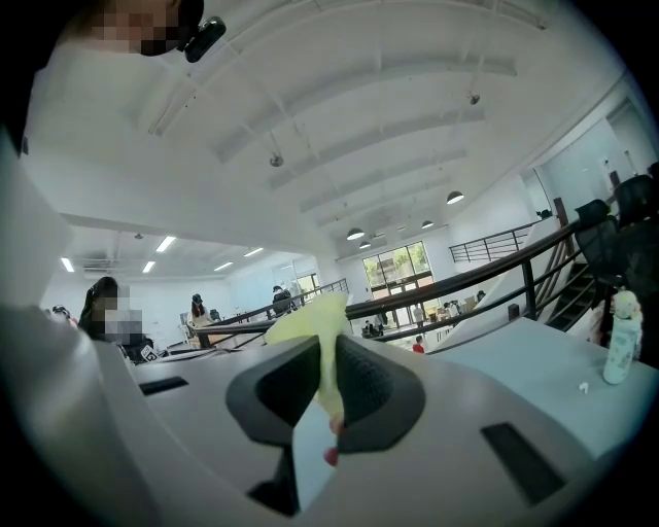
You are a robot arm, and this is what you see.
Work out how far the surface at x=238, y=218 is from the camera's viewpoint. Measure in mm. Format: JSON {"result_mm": 2422}
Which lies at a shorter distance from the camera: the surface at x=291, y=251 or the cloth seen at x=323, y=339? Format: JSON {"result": "cloth seen at x=323, y=339"}
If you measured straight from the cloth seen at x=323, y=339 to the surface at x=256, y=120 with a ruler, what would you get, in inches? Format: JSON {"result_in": 118.4}
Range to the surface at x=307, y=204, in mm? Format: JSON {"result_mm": 4867}
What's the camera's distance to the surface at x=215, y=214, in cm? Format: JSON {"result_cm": 196.2}
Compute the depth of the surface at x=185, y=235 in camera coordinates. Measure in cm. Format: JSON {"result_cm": 150.6}
